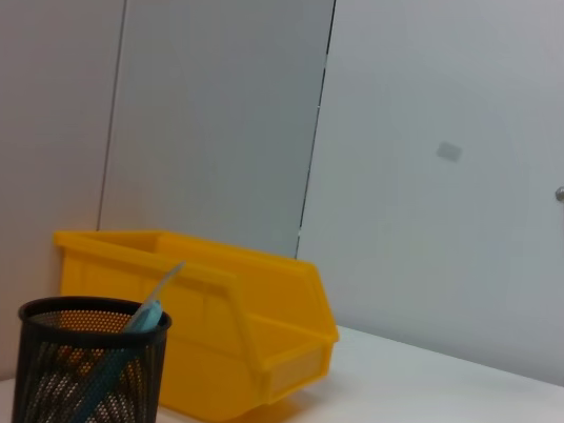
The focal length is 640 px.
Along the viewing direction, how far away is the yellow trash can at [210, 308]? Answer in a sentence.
From where the picture was taken, the yellow trash can at [210, 308] is about 0.468 m away.
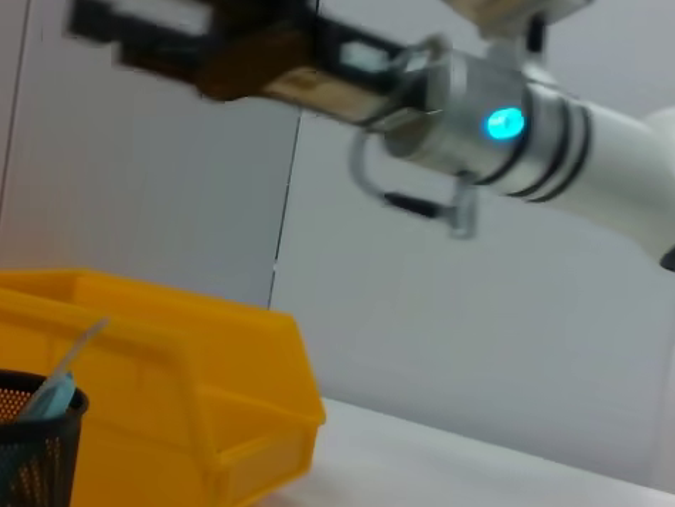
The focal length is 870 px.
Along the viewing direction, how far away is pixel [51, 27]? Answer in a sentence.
From where the picture was taken, pixel [51, 27] is about 0.564 m away.
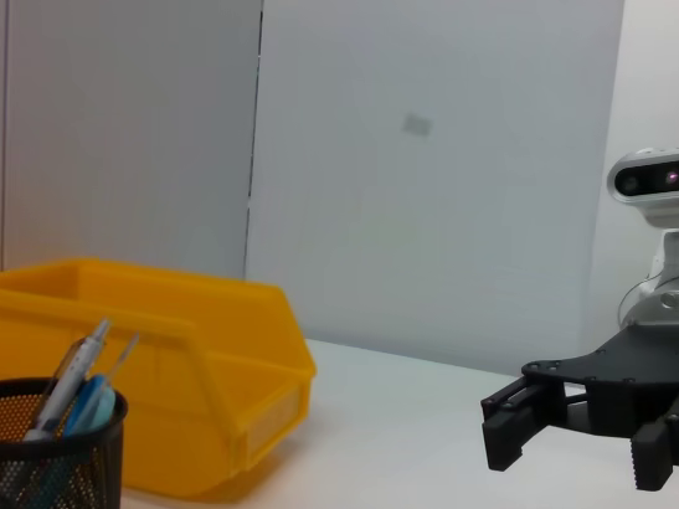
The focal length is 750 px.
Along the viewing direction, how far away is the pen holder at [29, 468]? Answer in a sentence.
From where the picture was taken, the pen holder at [29, 468] is about 0.304 m away.
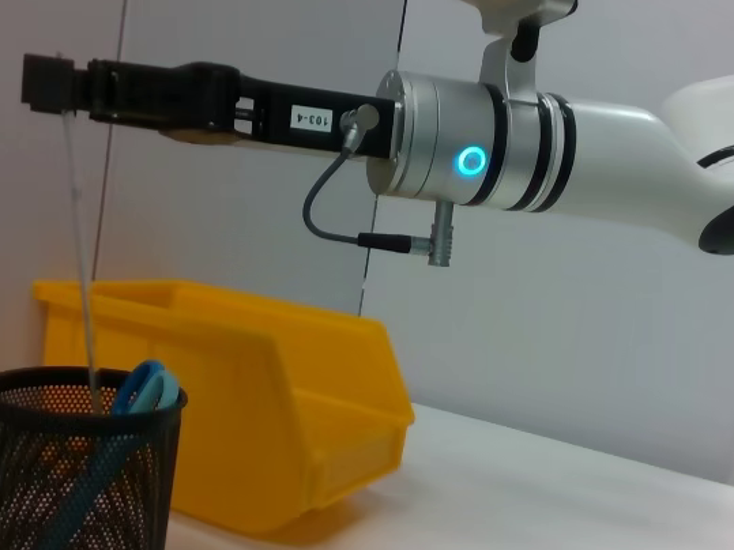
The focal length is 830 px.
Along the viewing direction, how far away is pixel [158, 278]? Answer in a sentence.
From where the picture was taken, pixel [158, 278] is about 0.619 m away.
